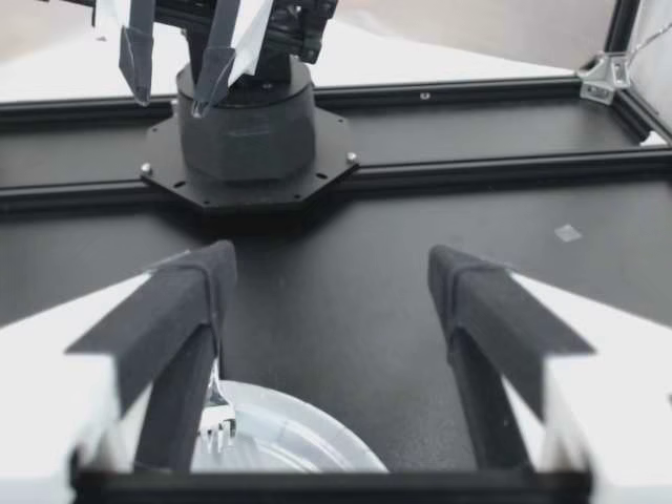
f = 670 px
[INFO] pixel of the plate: [294, 446]
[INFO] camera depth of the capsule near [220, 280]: Can't see any capsule
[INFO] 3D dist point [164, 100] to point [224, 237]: 24 centimetres
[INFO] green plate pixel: No green plate in this image
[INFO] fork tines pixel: [217, 422]
